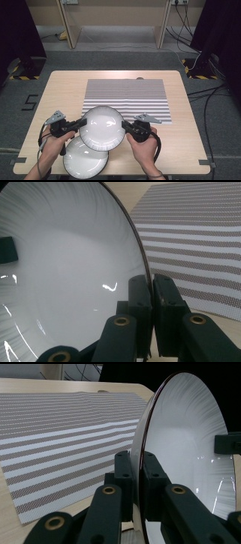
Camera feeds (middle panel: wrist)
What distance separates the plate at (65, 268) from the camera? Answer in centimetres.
Close to 17.3 centimetres.
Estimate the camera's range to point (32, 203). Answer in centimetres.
It's roughly 16.5 centimetres from the lens.
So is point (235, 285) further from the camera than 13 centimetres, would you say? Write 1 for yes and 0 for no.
1
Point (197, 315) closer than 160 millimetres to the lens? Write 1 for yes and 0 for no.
1
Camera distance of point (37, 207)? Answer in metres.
It's 0.166 metres away.
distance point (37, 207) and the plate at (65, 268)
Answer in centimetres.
That's roughly 5.6 centimetres.
